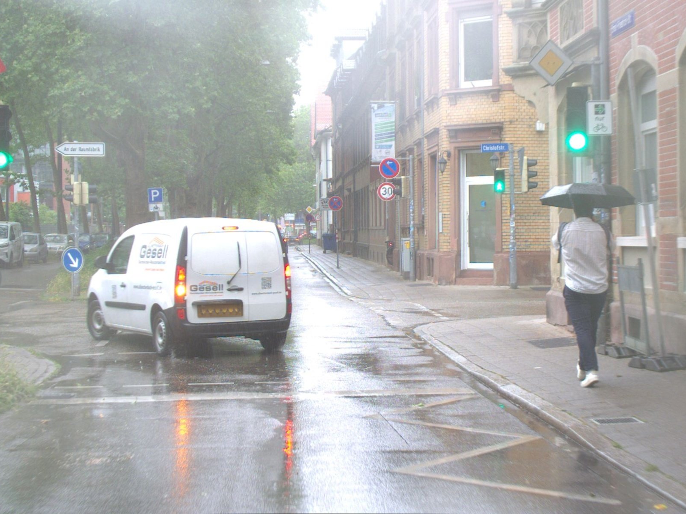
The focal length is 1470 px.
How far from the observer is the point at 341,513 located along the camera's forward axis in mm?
8041

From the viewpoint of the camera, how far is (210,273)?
18713 mm

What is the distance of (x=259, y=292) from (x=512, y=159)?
18030mm

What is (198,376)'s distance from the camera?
18.8 metres

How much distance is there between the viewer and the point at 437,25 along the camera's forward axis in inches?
1619

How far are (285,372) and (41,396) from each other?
509 centimetres

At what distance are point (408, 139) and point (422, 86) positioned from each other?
162 inches

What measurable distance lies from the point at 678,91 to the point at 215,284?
6349 millimetres

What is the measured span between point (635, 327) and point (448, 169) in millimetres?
23970

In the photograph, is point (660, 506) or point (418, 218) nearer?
point (660, 506)

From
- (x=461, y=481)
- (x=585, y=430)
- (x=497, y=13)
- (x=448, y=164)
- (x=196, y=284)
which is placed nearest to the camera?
(x=461, y=481)

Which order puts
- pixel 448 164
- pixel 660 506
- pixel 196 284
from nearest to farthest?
pixel 660 506 < pixel 196 284 < pixel 448 164

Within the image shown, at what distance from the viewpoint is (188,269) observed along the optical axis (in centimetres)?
1886

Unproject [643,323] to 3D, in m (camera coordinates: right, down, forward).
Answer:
(3.55, 0.78, 17.43)

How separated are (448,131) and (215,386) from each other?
805 inches

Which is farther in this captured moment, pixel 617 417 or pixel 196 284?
pixel 196 284

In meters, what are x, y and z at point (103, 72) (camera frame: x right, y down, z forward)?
(-6.79, -5.20, 41.53)

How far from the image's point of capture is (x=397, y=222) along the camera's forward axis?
190 feet

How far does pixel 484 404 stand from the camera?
44.5 feet

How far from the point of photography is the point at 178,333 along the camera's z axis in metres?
19.0

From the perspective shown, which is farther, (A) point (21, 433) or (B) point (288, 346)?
(B) point (288, 346)

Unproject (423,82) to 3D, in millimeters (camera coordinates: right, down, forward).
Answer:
(2544, -5480, 46233)

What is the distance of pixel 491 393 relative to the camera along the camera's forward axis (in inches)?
569
